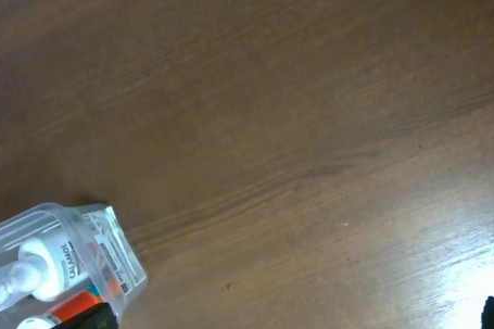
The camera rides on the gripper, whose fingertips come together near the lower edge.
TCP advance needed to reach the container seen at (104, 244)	23 centimetres
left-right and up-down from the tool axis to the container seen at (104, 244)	Left 18 centimetres; down 12 centimetres
